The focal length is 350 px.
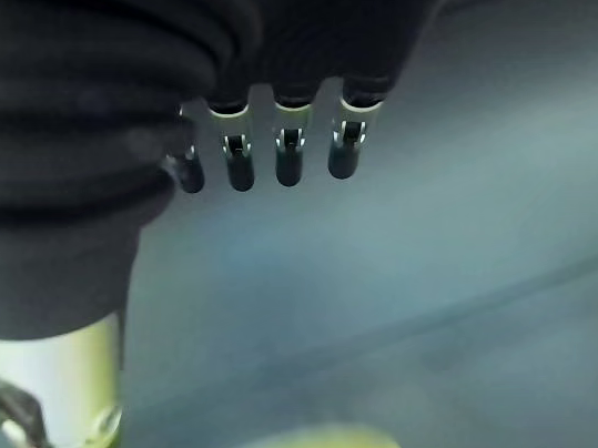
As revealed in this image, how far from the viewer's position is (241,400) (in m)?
0.28

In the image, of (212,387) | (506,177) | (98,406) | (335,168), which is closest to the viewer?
(98,406)

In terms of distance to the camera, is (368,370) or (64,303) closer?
(64,303)

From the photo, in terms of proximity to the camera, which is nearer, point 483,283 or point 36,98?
point 36,98

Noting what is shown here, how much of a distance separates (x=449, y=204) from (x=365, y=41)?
30.4 centimetres

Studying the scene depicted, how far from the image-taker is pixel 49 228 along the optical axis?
57 millimetres

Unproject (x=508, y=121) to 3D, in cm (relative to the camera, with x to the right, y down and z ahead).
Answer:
(21.1, -10.4, 38.2)

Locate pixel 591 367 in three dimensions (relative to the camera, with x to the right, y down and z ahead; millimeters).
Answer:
(239, 118, 310)

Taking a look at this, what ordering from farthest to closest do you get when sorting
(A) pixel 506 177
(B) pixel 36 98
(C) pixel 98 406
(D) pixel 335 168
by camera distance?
(A) pixel 506 177 > (D) pixel 335 168 > (C) pixel 98 406 > (B) pixel 36 98

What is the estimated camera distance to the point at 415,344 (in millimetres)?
305

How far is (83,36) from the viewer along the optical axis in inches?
1.68

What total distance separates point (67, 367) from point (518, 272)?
0.35 meters

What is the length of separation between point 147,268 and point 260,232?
109 mm

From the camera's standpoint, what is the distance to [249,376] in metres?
0.29

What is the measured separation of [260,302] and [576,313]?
271 mm

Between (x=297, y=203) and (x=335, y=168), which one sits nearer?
(x=335, y=168)

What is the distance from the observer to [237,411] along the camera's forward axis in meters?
0.28

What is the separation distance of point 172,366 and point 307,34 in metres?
0.29

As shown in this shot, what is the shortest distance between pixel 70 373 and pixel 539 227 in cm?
38.5

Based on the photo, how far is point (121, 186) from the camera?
6.2 cm

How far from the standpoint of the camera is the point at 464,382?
11.76 inches

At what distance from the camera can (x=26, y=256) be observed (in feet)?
0.19

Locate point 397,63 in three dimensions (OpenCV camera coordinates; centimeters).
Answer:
(2.2, -3.7, 8.4)
